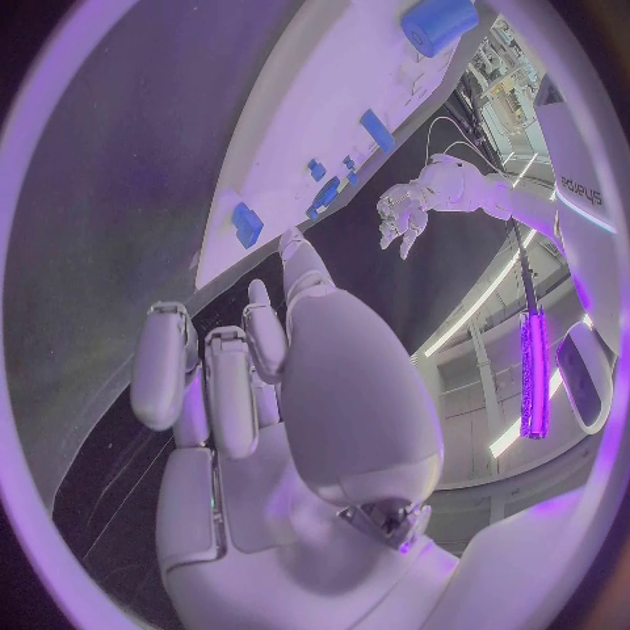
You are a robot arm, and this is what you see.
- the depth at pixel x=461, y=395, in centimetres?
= 200.9
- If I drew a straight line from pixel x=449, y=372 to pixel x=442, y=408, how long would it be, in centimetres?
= 49.4
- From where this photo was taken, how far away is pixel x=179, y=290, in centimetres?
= 13.9
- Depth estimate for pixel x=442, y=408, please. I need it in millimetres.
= 2097
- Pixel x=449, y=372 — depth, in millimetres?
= 2265
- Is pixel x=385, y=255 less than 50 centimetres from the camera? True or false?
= False.
